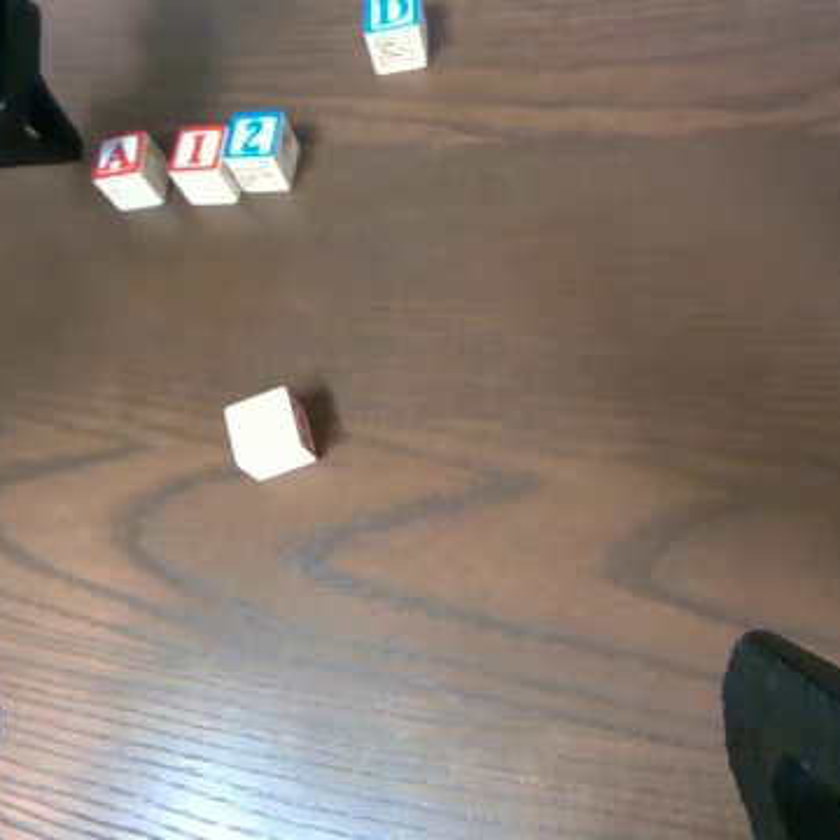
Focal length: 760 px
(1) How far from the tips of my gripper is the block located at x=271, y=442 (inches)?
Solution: about 9.8 inches
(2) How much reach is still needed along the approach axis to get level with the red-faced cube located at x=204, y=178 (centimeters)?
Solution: about 35.1 centimeters
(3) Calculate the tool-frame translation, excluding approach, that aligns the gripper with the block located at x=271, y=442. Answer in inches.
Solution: 1.4 inches to the left and 3.2 inches down
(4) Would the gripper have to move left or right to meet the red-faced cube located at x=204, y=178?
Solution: left
